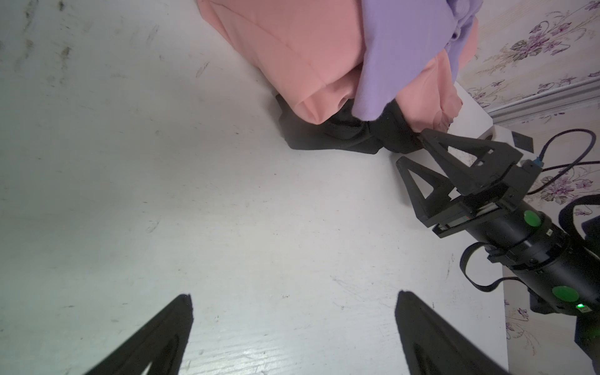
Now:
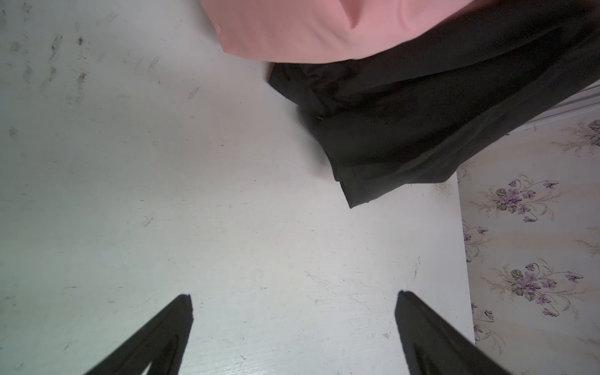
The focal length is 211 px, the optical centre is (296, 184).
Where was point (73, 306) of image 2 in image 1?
[71, 328]
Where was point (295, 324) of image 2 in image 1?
[319, 334]
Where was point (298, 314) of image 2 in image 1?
[323, 323]
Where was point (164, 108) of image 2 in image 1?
[168, 90]
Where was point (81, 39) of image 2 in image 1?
[62, 4]
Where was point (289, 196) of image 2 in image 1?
[314, 191]
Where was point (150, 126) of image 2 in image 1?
[151, 112]
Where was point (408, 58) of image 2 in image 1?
moved
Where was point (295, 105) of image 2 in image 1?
hidden
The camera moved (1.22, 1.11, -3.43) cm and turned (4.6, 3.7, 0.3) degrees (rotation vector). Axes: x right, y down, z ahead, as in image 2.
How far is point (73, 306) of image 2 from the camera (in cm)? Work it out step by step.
In image 1: (71, 328)
Lens distortion: small, but non-square pixels can throw off triangulation
Depth by eye ≈ 14.0 cm
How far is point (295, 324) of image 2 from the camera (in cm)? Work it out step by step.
In image 1: (319, 334)
Lens distortion: small, but non-square pixels can throw off triangulation
Depth by eye ≈ 23.6 cm
